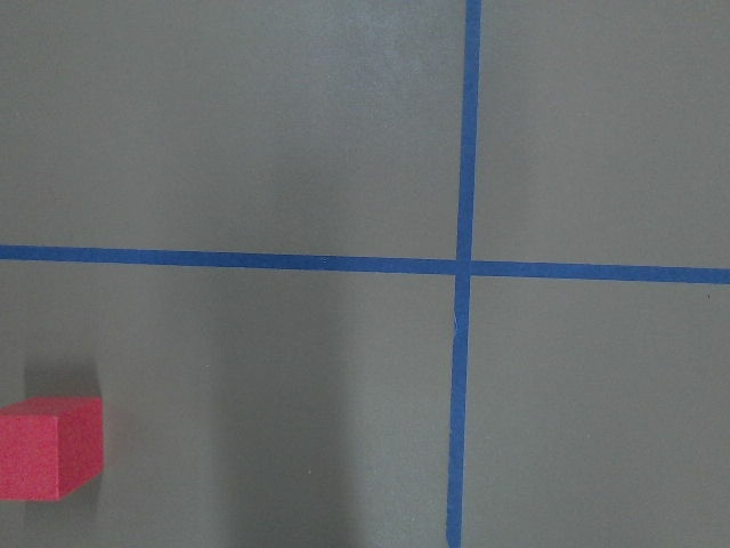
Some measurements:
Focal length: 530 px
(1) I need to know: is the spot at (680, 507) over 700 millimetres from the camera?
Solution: nope
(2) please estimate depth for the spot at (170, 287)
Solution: 36.1 centimetres
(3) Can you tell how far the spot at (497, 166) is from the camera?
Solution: 35.3 centimetres
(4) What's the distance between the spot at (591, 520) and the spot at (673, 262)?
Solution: 18.2 centimetres
